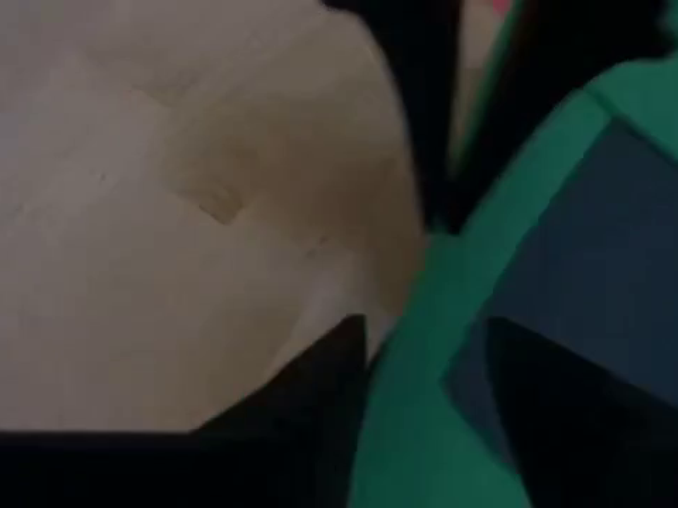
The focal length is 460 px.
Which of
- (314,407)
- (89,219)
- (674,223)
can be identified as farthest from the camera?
(674,223)

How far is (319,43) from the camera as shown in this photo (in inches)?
8.30

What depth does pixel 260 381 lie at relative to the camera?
0.187 meters

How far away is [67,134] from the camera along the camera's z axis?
0.187 m

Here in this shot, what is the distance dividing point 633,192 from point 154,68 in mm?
236

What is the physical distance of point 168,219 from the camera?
0.189m

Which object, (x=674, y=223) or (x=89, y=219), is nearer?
(x=89, y=219)

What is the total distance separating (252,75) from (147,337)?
0.385ft

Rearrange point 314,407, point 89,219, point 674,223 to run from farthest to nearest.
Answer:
point 674,223, point 89,219, point 314,407

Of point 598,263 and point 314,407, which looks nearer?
point 314,407

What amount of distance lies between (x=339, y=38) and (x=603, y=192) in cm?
15.2

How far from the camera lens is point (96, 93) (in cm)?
19.1

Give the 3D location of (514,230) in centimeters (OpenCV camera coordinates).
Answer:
(8.5, -1.1, 21.3)

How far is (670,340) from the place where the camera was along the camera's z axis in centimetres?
21.8

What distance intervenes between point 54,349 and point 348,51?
17.2 centimetres

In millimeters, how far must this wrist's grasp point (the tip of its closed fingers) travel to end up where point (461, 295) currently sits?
103

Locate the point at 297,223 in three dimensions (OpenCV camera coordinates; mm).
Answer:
(-17, -13, 199)

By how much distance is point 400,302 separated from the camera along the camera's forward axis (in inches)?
7.96

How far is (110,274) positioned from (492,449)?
6.86 inches

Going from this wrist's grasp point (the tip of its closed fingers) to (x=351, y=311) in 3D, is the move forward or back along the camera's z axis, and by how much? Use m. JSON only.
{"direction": "forward", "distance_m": 0.089}

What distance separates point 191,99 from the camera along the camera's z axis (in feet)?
0.648

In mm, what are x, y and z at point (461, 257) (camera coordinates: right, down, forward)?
(57, 2, 208)

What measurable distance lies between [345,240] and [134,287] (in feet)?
0.280

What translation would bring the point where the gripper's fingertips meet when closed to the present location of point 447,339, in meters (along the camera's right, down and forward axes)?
(0.028, 0.018, 0.093)

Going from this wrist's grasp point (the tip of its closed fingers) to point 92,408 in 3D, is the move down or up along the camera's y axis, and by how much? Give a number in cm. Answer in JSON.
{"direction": "down", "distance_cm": 3.7}

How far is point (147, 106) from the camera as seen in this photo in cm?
19.4
